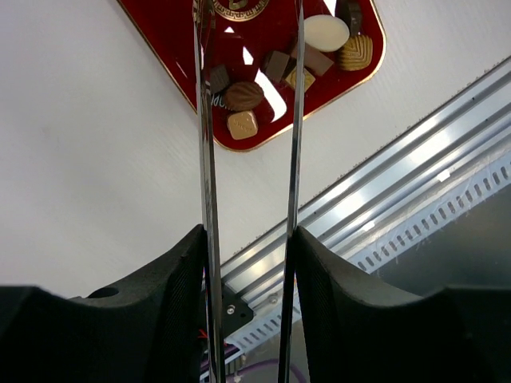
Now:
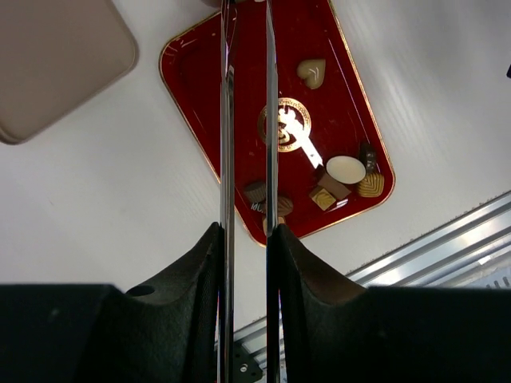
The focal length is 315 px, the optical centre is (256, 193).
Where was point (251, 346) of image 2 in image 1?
[235, 285]
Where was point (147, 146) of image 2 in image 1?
[58, 29]
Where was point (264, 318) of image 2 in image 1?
[246, 248]
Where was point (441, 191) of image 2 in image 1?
[440, 59]
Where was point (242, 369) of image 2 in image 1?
[229, 311]
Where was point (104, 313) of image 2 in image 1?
on the gripper
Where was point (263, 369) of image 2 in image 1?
[253, 308]
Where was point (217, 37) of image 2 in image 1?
out of view
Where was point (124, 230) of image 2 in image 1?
[52, 156]
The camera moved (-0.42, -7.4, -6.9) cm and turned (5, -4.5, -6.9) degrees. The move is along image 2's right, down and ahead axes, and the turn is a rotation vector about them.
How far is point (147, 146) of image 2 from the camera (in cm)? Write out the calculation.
Same point in image 1: (58, 29)
Lens distortion: small
Corrected for the turn = (58, 29) rotated by (-5, 4.5, 6.9) degrees = (116, 49)
Shift in y = 49 - 146 = -97 px
Pixels from centre = 49 - 193 = -144 px
Depth = (focal length * move down - pixels from centre * move ahead) / shift = (315 * (-7.4) - (-144) * (-6.9)) / (-97) = (-2331 - 993.6) / (-97) = -3324.6 / (-97) = 34.3 cm
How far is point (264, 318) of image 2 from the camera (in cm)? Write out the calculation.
Same point in image 1: (246, 248)
Lens distortion: small
Corrected for the turn = (246, 248) rotated by (-5, 4.5, 6.9) degrees = (262, 277)
Shift in y = 277 - 318 = -41 px
Pixels from centre = 277 - 193 = 84 px
Depth = (focal length * move down - pixels from centre * move ahead) / shift = (315 * (-7.4) - 84 * (-6.9)) / (-41) = (-2331 - (-579.6)) / (-41) = -1751.4 / (-41) = 42.7 cm
